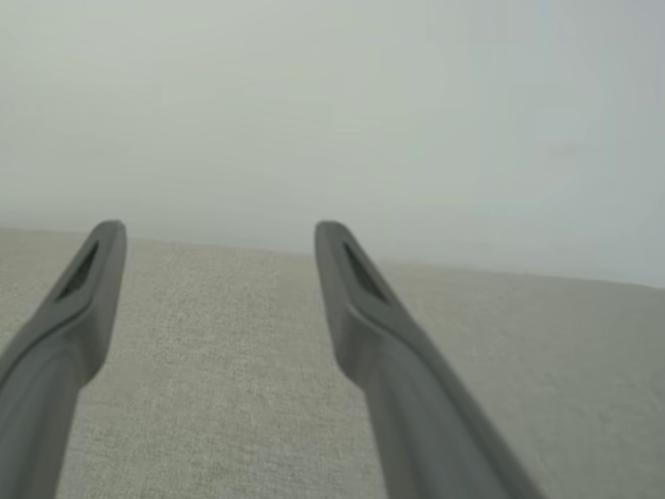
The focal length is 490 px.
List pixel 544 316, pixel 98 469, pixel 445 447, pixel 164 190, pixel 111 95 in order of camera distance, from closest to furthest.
pixel 445 447 < pixel 98 469 < pixel 544 316 < pixel 111 95 < pixel 164 190

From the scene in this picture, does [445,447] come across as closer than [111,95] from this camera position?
Yes

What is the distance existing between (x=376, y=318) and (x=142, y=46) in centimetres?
52.0

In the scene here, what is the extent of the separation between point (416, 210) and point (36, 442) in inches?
22.27

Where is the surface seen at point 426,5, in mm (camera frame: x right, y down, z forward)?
(93, -241, 494)

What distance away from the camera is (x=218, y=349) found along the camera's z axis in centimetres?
32.4

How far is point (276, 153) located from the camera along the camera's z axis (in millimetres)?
563

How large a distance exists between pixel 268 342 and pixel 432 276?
0.571 ft

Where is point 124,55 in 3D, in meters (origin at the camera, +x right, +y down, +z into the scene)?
(-0.229, -0.219, 0.498)

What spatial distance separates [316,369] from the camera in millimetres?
322

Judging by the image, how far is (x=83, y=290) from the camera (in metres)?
0.08

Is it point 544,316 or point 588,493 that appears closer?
point 588,493

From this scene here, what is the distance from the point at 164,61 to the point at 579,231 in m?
0.51

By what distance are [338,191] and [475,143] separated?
6.05 inches

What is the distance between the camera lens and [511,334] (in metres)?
0.39

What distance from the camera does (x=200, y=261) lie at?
42.7cm

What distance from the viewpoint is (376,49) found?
51.1cm

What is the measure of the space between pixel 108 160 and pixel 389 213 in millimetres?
349

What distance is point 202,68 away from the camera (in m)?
0.51

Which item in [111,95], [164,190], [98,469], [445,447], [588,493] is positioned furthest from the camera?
[164,190]

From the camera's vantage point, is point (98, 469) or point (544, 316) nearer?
point (98, 469)

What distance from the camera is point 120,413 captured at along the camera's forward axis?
0.27 meters

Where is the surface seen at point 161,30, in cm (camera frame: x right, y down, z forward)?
(-18.1, -23.9, 48.7)
